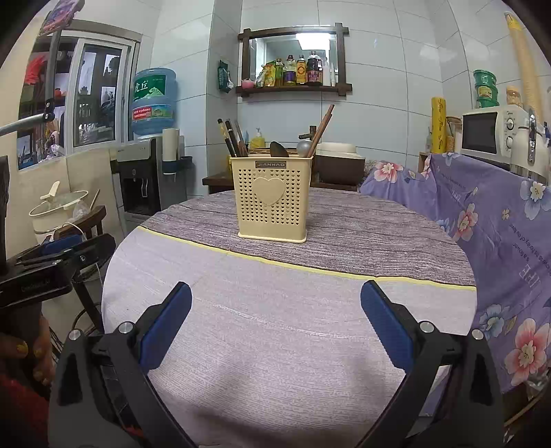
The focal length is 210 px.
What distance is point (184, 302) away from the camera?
0.097 m

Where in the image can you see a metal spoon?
(303, 147)

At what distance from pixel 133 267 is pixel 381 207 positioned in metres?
0.636

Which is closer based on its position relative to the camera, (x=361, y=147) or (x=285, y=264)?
(x=285, y=264)

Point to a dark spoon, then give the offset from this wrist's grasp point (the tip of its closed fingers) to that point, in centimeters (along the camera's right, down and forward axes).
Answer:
[278, 149], offset (0.4, -17.1, 24.6)

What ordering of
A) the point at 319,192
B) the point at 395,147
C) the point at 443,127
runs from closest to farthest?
1. the point at 319,192
2. the point at 443,127
3. the point at 395,147

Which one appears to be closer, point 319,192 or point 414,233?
point 414,233

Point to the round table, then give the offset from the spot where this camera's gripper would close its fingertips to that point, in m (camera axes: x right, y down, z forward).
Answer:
[275, 310], offset (-0.001, 0.066, 0.103)

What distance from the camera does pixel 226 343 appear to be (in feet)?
0.604

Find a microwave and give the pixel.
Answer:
(493, 134)

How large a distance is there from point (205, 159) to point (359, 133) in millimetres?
976

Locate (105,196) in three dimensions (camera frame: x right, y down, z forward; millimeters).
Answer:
(-969, -146, 912)

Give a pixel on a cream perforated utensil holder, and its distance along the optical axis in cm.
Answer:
(272, 200), 37.0 cm

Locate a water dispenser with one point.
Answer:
(145, 175)

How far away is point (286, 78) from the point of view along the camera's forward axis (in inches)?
44.22

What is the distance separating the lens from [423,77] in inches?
36.28

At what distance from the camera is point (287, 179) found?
0.352m

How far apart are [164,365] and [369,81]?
157.3cm

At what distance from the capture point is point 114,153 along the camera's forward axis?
90.9cm

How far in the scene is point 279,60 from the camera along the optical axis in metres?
1.096

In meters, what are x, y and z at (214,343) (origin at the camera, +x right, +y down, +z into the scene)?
(-0.062, 0.122, 0.183)

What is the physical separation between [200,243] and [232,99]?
1237mm

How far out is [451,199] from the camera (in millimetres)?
723
